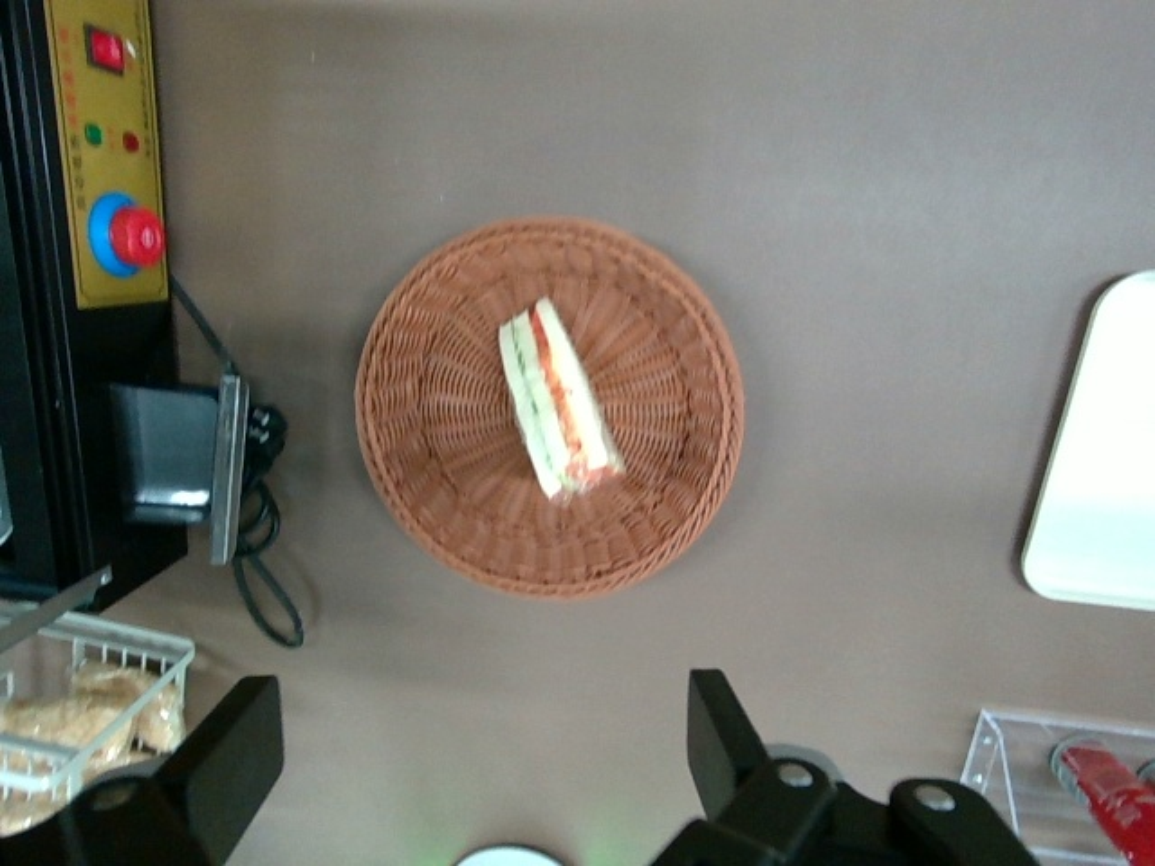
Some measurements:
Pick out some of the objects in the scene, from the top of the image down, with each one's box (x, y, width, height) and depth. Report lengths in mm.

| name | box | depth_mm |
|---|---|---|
| black machine | [0, 0, 188, 610] | 483 |
| brown wicker basket | [356, 218, 388, 381] | 585 |
| white plastic tray | [1023, 271, 132, 339] | 566 |
| wrapped sandwich | [498, 298, 125, 204] | 465 |
| white wire basket | [0, 603, 195, 205] | 692 |
| packaged bread | [72, 660, 114, 92] | 653 |
| packaged bread | [0, 695, 134, 70] | 612 |
| clear plastic container | [960, 709, 195, 157] | 626 |
| red soda can | [1050, 734, 105, 132] | 550 |

